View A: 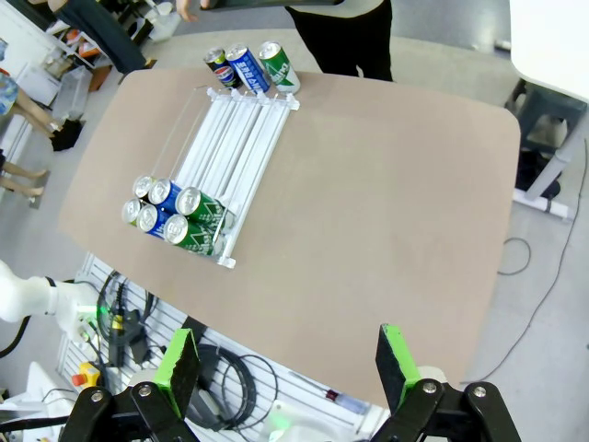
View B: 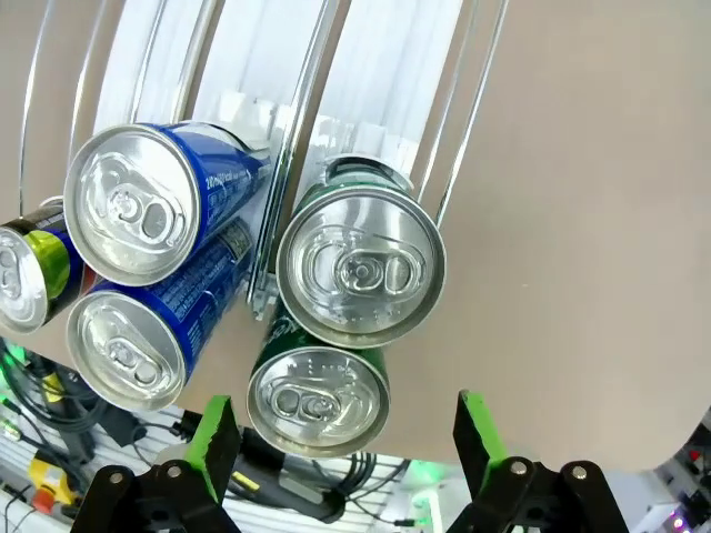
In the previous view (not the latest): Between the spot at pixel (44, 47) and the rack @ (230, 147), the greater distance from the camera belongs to the spot at pixel (44, 47).
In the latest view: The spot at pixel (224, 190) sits 0.13 m from the camera.
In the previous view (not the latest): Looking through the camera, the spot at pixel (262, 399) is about 0.70 m away.
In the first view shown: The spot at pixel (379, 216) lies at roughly 0.58 m from the camera.
